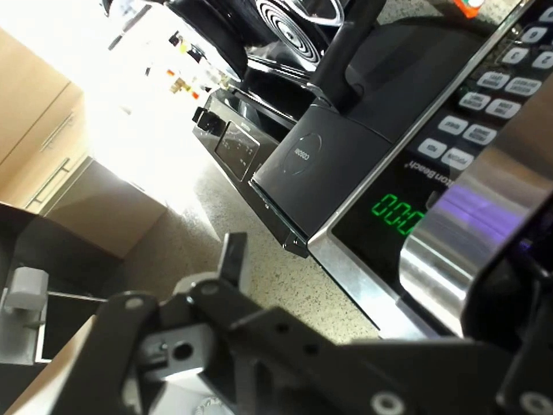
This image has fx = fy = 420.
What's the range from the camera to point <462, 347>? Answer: 95mm
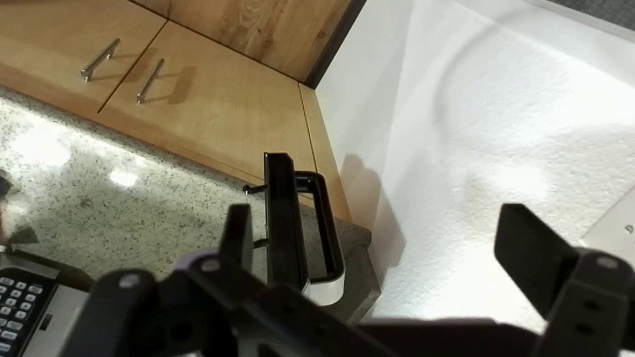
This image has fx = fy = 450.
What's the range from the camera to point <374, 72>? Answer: 1061mm
